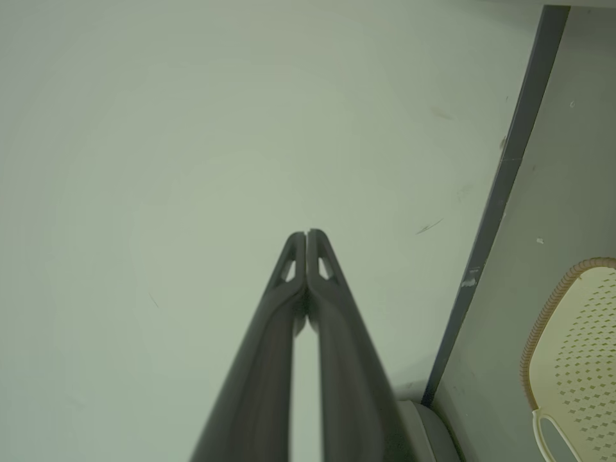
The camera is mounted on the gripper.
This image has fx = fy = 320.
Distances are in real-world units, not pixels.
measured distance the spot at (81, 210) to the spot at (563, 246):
0.835 m
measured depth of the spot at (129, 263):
0.639 m
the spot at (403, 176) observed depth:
0.637 m
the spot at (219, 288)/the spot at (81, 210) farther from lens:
the spot at (219, 288)
